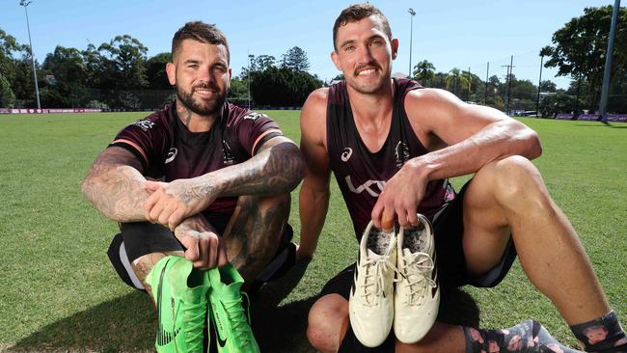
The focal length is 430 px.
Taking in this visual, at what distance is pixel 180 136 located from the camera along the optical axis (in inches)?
98.3

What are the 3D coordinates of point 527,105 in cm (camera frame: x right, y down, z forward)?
(2567, -852, 5222)

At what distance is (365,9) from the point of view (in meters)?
2.35

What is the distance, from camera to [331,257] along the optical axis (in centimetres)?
326

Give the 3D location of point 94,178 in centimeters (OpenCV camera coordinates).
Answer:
(-103, 1, 204)

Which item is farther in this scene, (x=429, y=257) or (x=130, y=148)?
(x=130, y=148)

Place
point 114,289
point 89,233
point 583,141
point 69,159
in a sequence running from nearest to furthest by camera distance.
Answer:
point 114,289 → point 89,233 → point 69,159 → point 583,141

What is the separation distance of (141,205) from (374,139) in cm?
123

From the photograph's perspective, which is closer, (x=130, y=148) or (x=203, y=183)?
(x=203, y=183)

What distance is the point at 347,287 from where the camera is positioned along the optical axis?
1.96m

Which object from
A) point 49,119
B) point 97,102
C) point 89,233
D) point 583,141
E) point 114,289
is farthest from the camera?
point 97,102

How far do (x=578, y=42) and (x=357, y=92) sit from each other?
161 feet

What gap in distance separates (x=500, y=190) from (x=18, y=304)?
260 centimetres

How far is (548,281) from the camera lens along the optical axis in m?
1.58

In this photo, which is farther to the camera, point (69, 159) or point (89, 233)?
point (69, 159)

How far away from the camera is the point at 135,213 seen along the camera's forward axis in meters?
1.85

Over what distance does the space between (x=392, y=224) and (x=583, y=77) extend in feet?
169

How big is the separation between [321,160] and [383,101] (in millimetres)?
499

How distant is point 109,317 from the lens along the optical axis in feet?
7.60

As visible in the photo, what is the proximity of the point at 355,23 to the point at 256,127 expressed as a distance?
773mm

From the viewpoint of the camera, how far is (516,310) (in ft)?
7.79

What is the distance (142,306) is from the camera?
2457mm

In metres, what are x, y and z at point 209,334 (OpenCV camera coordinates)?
(-0.40, 0.61, 1.69)
